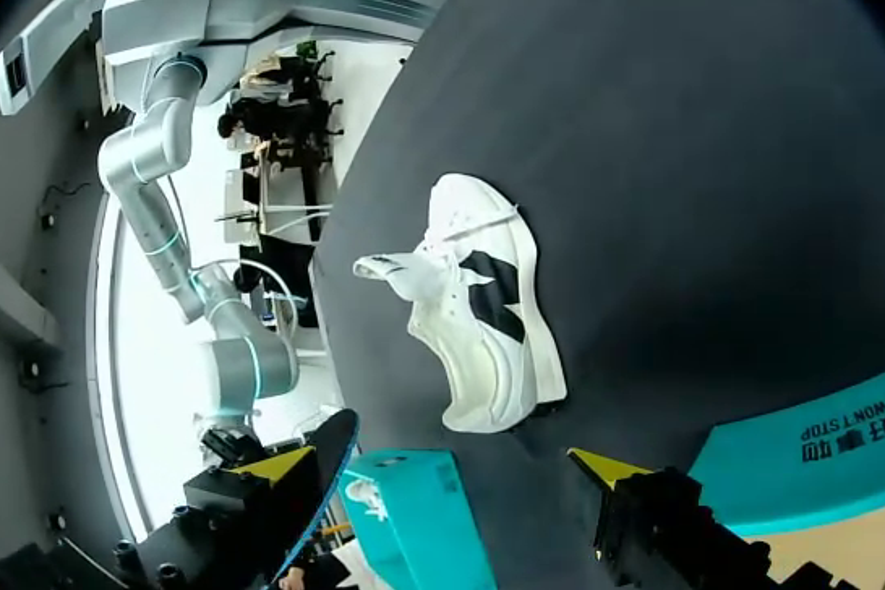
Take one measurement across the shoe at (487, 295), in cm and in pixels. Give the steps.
Actual span ~ 13.8 cm
Opposite edges: (417, 337), (534, 268)
Apparent span = sqrt((534 - 417)**2 + (337 - 268)**2) = 136 px
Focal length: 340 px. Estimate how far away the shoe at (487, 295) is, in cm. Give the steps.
Distance = focal length * actual span / apparent span = 340 * 13.8 / 136 = 34.5 cm
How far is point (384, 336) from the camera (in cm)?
68.5
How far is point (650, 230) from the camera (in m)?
0.236
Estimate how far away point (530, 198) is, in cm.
33.4
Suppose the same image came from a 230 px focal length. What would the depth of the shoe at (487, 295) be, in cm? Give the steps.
Distance = focal length * actual span / apparent span = 230 * 13.8 / 136 = 23.3 cm
